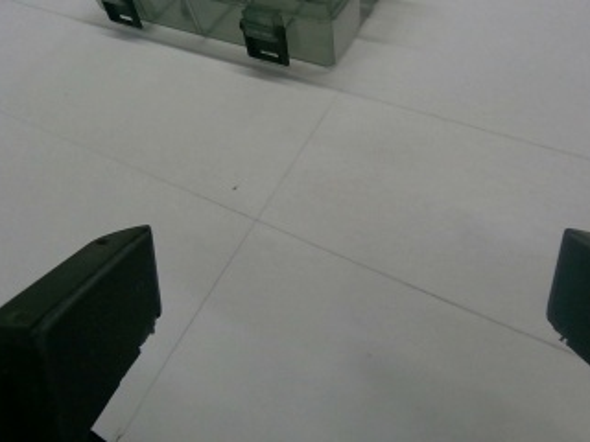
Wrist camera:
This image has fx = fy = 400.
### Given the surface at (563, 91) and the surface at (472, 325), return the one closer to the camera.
the surface at (472, 325)

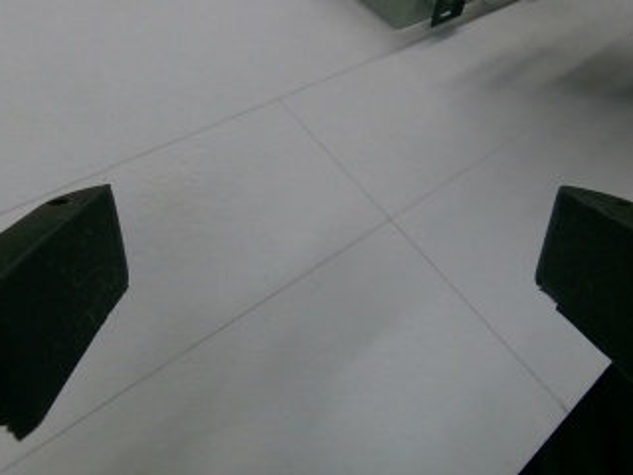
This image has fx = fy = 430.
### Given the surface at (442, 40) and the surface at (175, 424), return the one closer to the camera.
the surface at (175, 424)

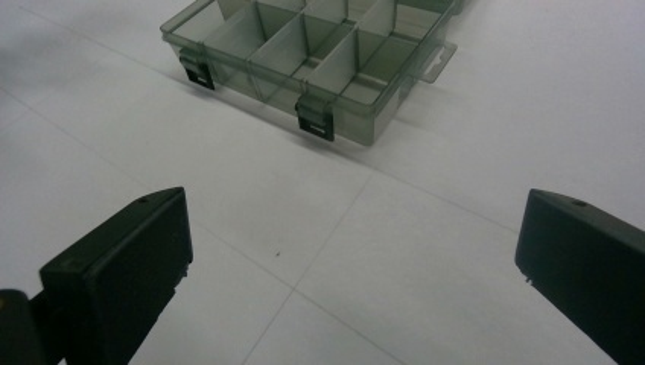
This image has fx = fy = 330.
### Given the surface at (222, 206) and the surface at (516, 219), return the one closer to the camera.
the surface at (516, 219)

